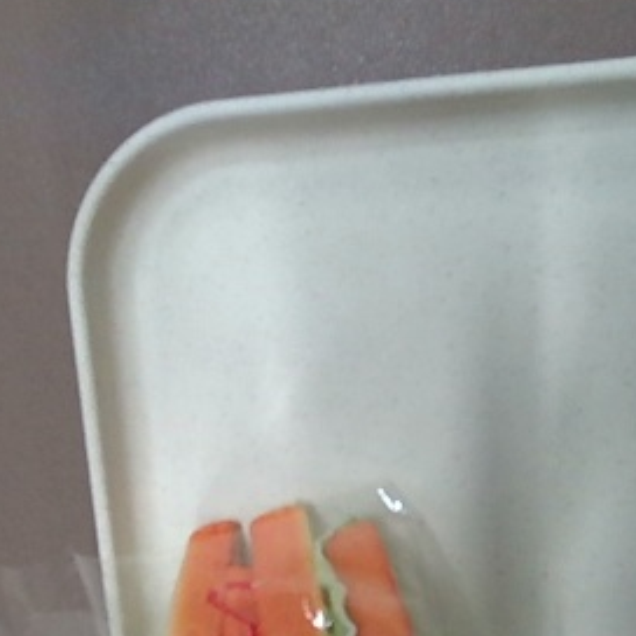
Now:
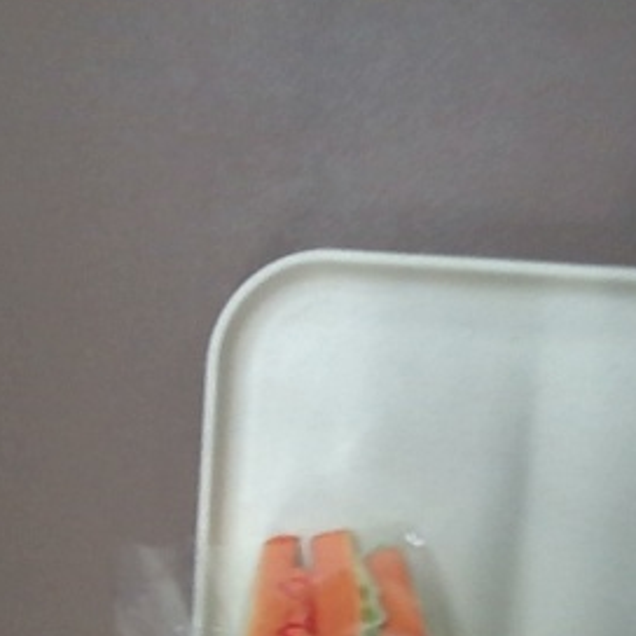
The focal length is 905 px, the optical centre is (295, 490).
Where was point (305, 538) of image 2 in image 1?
[245, 522]
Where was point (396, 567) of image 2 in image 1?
[371, 548]
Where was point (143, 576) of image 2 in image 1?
[49, 594]
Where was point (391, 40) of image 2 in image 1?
out of view
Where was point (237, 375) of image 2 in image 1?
[118, 307]
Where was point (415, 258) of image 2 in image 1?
[338, 94]
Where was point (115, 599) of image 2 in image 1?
[20, 629]
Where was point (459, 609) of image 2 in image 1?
[473, 591]
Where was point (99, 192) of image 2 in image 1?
out of view
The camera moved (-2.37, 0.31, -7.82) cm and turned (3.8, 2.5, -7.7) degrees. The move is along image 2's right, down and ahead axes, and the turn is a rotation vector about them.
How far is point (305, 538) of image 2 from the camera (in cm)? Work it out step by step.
Same point in image 1: (245, 522)
Lens distortion: small
Without the rotation = (245, 522) rotated by (-3.8, -2.5, 7.7) degrees = (197, 573)
Disparity in x = 197 - 305 = -108 px
Pixels from centre = 197 - 295 = -98 px
Depth = (focal length * move right - pixels from centre * move ahead) / disparity = (905 * (-2.37) - (-98) * (-7.82)) / (-108) = (-2144.85 - 766.36) / (-108) = -2911.21 / (-108) = 27.0 cm
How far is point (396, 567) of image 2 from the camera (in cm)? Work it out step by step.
Same point in image 1: (371, 548)
Lens distortion: small
Without the rotation = (371, 548) rotated by (-3.8, -2.5, 7.7) degrees = (319, 615)
Disparity in x = 319 - 396 = -77 px
Pixels from centre = 319 - 295 = 24 px
Depth = (focal length * move right - pixels from centre * move ahead) / disparity = (905 * (-2.37) - 24 * (-7.82)) / (-77) = (-2144.85 - (-187.68)) / (-77) = -1957.17 / (-77) = 25.4 cm
